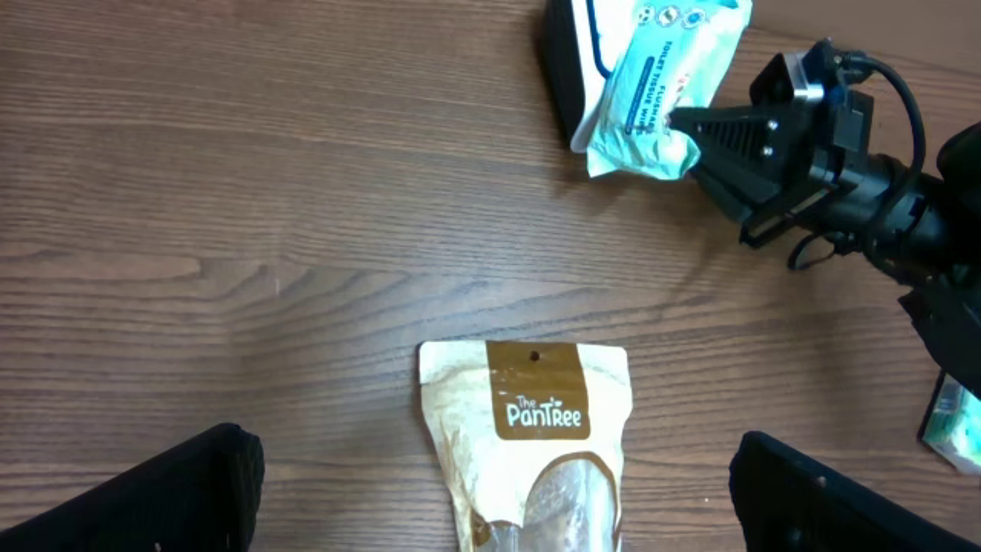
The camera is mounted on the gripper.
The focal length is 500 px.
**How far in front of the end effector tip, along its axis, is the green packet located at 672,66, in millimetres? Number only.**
260

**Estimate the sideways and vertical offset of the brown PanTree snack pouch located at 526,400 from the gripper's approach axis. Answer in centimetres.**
right 2.1, down 13.6

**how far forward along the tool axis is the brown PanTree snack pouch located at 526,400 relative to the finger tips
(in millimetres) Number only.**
178

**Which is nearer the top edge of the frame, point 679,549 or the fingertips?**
the fingertips

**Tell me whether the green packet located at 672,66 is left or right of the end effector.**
right

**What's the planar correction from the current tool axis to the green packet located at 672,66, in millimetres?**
right 110, up 55

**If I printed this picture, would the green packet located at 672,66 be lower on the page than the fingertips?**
no

